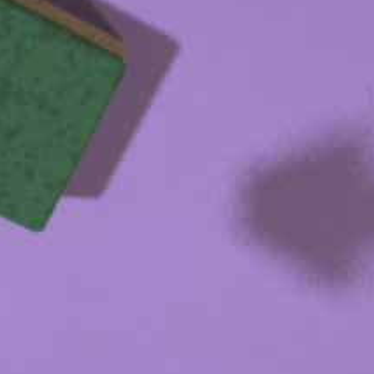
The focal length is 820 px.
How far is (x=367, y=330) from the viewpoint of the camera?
28.8cm

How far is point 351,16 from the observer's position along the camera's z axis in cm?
25.1

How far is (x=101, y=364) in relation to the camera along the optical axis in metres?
0.29

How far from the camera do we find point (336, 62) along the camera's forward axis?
10.06 inches

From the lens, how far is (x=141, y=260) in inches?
10.81

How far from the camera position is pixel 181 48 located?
252 millimetres
